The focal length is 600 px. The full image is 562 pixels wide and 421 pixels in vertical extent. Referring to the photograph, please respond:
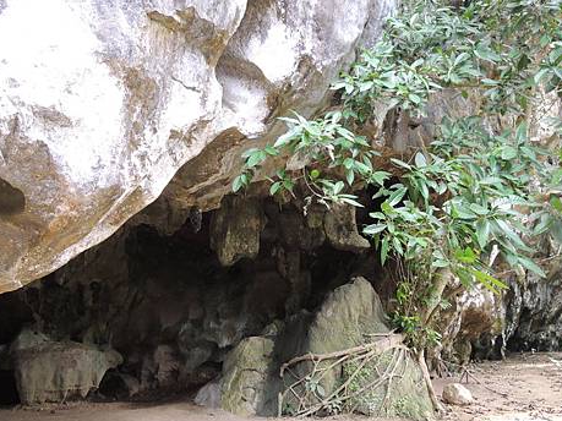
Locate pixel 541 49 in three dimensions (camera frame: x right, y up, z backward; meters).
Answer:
(2.25, 1.39, -5.12)

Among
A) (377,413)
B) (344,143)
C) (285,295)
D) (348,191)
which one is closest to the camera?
(344,143)

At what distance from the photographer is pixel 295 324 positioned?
761 centimetres

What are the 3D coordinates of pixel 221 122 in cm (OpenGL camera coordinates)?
(-43, 63, -436)

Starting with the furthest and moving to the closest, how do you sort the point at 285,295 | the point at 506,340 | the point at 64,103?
the point at 506,340
the point at 285,295
the point at 64,103

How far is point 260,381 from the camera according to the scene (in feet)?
23.0

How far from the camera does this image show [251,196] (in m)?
7.85

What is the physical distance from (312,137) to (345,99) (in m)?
1.11

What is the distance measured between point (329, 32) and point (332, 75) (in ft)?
1.27

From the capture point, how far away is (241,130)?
4588 millimetres

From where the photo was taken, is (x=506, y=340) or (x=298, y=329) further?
(x=506, y=340)

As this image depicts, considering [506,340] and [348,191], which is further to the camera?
[506,340]

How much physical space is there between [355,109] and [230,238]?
3413 millimetres

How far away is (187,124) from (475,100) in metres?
4.05

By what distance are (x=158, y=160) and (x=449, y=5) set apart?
399cm

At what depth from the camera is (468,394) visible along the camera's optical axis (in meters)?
7.50

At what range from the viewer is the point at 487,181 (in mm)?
3847

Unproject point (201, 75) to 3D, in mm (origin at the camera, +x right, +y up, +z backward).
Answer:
(-505, 860, -3838)

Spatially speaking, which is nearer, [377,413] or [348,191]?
[377,413]

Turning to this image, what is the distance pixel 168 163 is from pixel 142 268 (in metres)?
6.37

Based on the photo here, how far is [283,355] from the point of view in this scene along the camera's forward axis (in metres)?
7.24

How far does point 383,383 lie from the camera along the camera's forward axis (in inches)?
262

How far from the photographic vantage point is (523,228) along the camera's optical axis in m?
3.65
